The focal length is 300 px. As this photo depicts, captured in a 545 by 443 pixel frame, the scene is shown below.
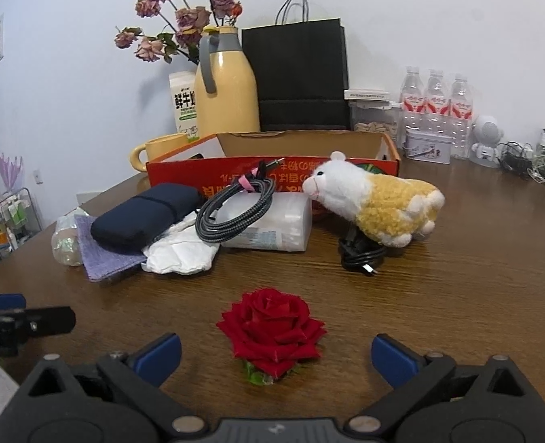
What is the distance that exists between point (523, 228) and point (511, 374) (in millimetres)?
369

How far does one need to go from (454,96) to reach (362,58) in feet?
0.827

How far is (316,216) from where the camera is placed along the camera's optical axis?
34.2 centimetres

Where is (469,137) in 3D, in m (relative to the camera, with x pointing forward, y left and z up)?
(0.629, -0.494, 0.234)

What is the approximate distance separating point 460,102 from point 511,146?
173 mm

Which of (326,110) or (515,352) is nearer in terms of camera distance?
(515,352)

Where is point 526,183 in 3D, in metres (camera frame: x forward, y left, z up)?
(0.501, -0.574, 0.115)

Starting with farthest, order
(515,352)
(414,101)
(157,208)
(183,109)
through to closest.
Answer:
1. (183,109)
2. (414,101)
3. (157,208)
4. (515,352)

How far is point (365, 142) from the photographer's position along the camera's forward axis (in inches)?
20.23

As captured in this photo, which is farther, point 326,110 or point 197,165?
point 326,110

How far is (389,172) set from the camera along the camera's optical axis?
0.310 meters

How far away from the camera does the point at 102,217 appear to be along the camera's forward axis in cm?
28.0

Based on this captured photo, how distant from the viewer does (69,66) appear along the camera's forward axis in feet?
3.137

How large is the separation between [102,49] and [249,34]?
665mm

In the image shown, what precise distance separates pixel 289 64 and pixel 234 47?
0.144 meters

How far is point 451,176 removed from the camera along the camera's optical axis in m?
0.508

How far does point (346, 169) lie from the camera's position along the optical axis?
0.912ft

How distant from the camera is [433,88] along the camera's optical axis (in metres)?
0.630

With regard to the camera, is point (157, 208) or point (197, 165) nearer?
point (157, 208)

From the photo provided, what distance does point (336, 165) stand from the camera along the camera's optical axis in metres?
0.290

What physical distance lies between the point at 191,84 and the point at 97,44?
624 millimetres

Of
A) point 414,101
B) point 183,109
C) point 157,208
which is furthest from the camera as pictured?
point 183,109

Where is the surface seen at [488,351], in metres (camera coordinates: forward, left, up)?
(0.150, -0.147, -0.082)
